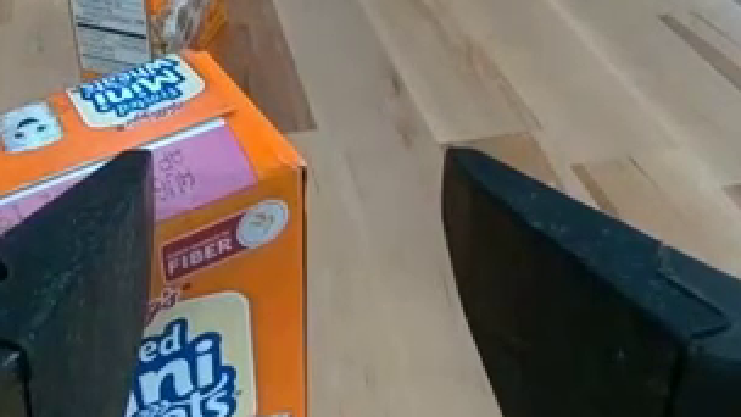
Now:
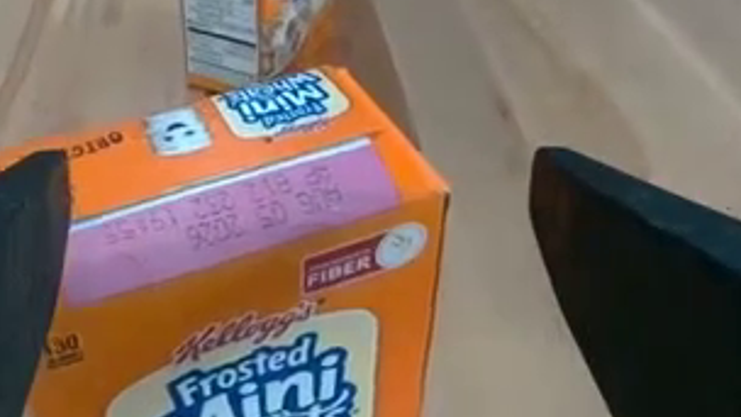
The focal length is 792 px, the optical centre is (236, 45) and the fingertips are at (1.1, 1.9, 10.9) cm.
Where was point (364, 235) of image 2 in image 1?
[221, 216]
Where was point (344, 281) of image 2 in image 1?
[208, 265]
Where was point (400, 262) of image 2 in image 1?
[264, 240]
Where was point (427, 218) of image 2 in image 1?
[286, 194]
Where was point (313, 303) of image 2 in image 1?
[177, 290]
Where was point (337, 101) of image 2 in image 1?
[193, 84]
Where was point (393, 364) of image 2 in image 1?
[271, 342]
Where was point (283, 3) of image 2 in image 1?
out of view
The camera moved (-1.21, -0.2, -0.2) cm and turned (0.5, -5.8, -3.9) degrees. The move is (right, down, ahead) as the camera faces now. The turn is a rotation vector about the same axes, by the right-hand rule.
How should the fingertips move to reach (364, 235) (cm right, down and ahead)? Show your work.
In image 1: (221, 216)
Lens distortion: small
Without the rotation = (221, 216) rotated by (-0.5, 5.8, 3.9) degrees = (289, 225)
Parallax in x = 289 - 364 = -75 px
Pixels from centre = 289 - 236 = 53 px
Depth = (focal length * move right - pixels from centre * move ahead) / parallax = (792 * (-1.21) - 53 * (-0.2)) / (-75) = (-958.32 - (-10.6)) / (-75) = -947.72 / (-75) = 12.6 cm
Right of the camera = (x - centre x) * depth / focal length = (364 - 236) * 12.6 / 792 = 2.0 cm
Down from the camera = (y - centre y) * depth / focal length = (235 - 45) * 12.6 / 792 = 3.0 cm
Offset = (right, down, depth) - fingertips = (2.0, 3.0, 12.6) - (1.1, 1.9, 10.9) = (0.9, 1.1, 1.7) cm
Would closing now pinch that exact spot? maybe
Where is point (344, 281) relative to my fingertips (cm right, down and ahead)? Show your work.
In image 1: (208, 265)
Lens distortion: small
Without the rotation = (208, 265) rotated by (-0.5, 5.8, 3.9) degrees = (273, 273)
Parallax in x = 273 - 344 = -71 px
Pixels from centre = 273 - 236 = 37 px
Depth = (focal length * move right - pixels from centre * move ahead) / parallax = (792 * (-1.21) - 37 * (-0.2)) / (-71) = (-958.32 - (-7.4)) / (-71) = -950.92 / (-71) = 13.4 cm
Right of the camera = (x - centre x) * depth / focal length = (344 - 236) * 13.4 / 792 = 1.8 cm
Down from the camera = (y - centre y) * depth / focal length = (281 - 45) * 13.4 / 792 = 4.0 cm
Offset = (right, down, depth) - fingertips = (1.8, 4.0, 13.4) - (1.1, 1.9, 10.9) = (0.7, 2.1, 2.5) cm
Would closing now pinch that exact spot? no
